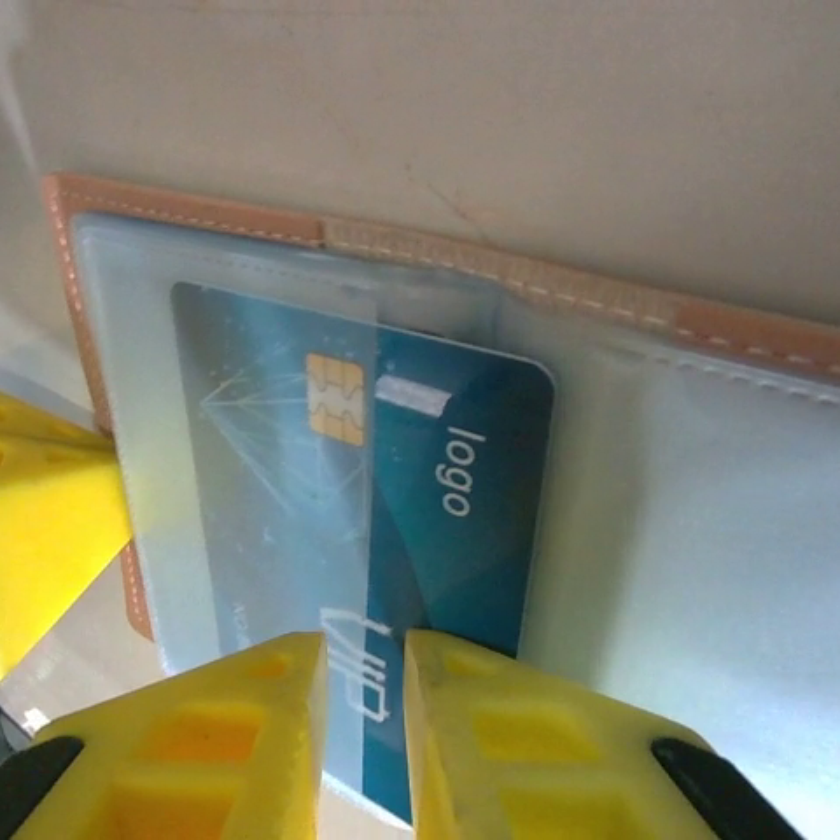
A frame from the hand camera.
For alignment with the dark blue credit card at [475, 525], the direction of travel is right.
